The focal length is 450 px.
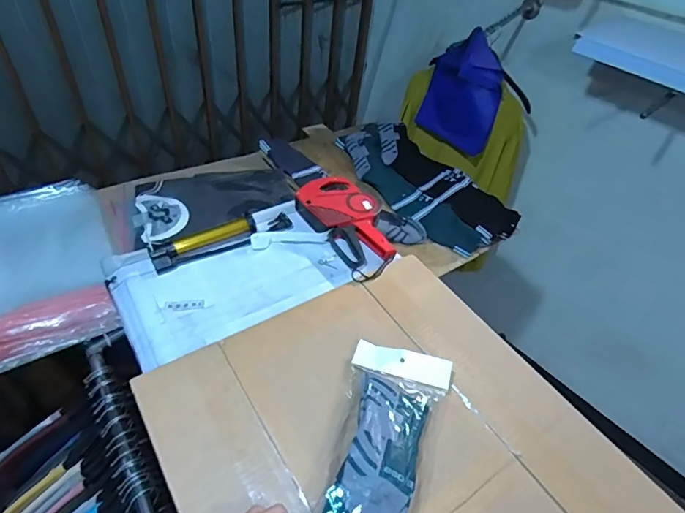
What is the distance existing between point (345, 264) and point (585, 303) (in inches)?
48.21

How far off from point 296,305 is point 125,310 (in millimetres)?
269

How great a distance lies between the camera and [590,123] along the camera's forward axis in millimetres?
1460

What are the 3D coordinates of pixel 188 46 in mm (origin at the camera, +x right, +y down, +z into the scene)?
(-589, -804, 1732)

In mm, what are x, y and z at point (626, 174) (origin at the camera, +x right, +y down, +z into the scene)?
(904, -262, 1444)

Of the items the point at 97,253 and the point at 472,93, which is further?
the point at 472,93

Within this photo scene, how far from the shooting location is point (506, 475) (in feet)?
1.848

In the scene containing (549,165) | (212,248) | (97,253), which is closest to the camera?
(212,248)

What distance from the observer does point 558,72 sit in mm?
1459

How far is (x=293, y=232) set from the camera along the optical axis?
860 millimetres

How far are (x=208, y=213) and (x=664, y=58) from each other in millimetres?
1311

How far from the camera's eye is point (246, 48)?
1.846 m

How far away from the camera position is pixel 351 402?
60.7 centimetres

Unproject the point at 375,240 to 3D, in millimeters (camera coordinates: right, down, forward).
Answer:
(60, -29, 829)

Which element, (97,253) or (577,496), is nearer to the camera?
(577,496)

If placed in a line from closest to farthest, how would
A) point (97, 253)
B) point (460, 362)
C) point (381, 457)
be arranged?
point (381, 457), point (460, 362), point (97, 253)

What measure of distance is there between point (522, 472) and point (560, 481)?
56mm

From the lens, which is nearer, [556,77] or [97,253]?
[97,253]

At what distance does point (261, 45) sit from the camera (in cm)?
186.2

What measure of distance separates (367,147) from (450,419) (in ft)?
2.731

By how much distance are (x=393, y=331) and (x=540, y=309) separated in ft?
4.215

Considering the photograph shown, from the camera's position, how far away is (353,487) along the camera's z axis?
503 millimetres

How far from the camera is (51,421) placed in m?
0.818
